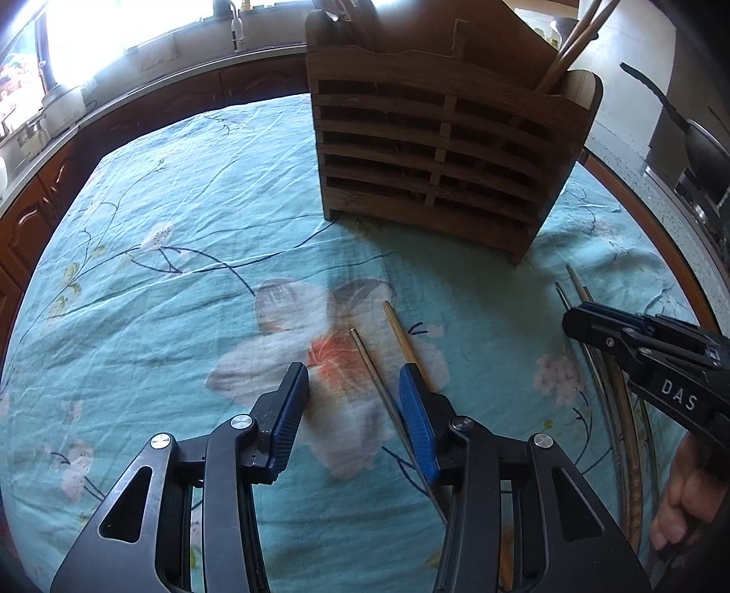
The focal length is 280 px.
Is it the metal chopstick near x=374, y=378 or the teal floral tablecloth near x=182, y=273 that's farther from the camera?

the teal floral tablecloth

I'd like the distance from the camera to the slatted wooden utensil holder near x=437, y=151. No need to be exact.

128mm

What's the as-the-crow-flies distance from the teal floral tablecloth near x=182, y=273 to the metal chopstick near x=374, y=378? No need to be exact.

136mm

Is the spot at x=253, y=169 nearer to the point the photo was taken from than the wooden chopstick near x=404, y=337? Write 1 for yes and 0 for no.

0

Distance of the spot at x=475, y=269 from the lens? No need to be exact.

164mm

Which one is closer to the lens, the spot at x=377, y=177 or the spot at x=201, y=465, in this image?

the spot at x=201, y=465

Find the distance between the spot at x=471, y=212 and the camera. No need to be exact.

154mm

270mm: is the spot at x=355, y=316 farther than that from the camera? Write 1 for yes and 0 for no.

0

